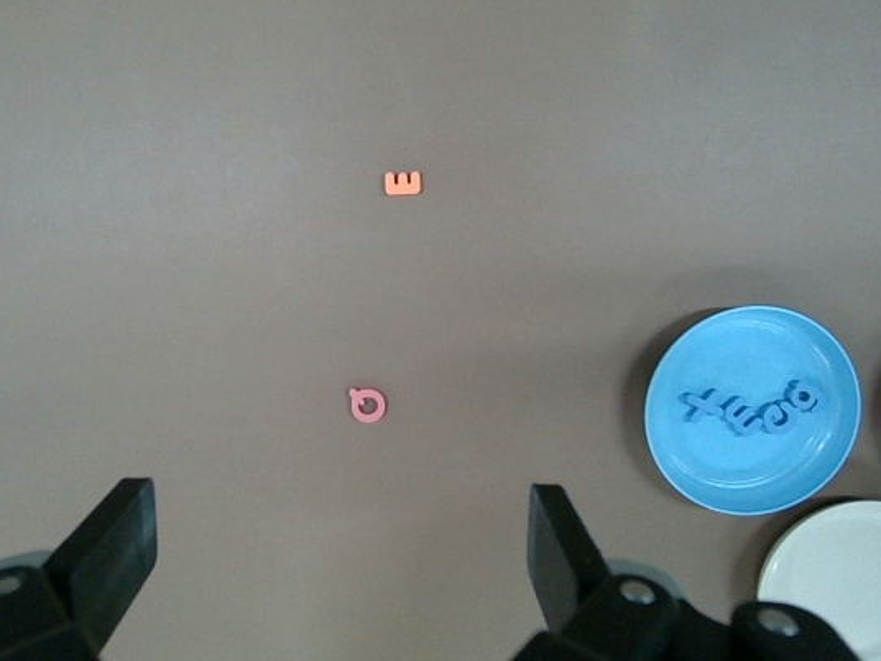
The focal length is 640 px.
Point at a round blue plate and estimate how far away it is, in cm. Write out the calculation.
Pixel: (673, 439)
Edge pixels: (645, 411), (862, 411)
Size in pixels = 862 - 645 = 217 px
True size ~ 19.7 cm
Depth = focal length * true size / size in pixels = 640 * 19.7 / 217 = 58.1 cm
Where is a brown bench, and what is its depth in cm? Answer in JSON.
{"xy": [181, 69], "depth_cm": 58.7}
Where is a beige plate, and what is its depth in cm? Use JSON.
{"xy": [840, 569], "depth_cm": 61.1}
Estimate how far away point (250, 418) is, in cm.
61.6
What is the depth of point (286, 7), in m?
0.581
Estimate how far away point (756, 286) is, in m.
0.598
